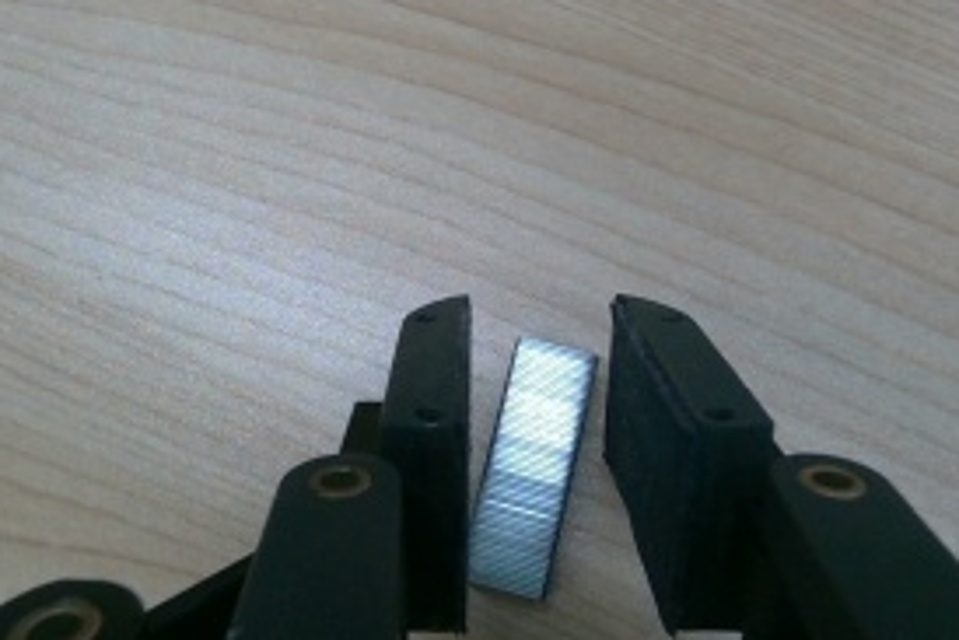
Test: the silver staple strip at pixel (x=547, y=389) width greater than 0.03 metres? Nope.
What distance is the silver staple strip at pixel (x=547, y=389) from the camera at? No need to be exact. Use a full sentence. As far as I can tell, the silver staple strip at pixel (x=547, y=389) is 0.11 metres from the camera.
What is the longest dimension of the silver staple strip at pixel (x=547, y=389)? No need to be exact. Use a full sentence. The physical length of the silver staple strip at pixel (x=547, y=389) comes to roughly 0.03 metres.
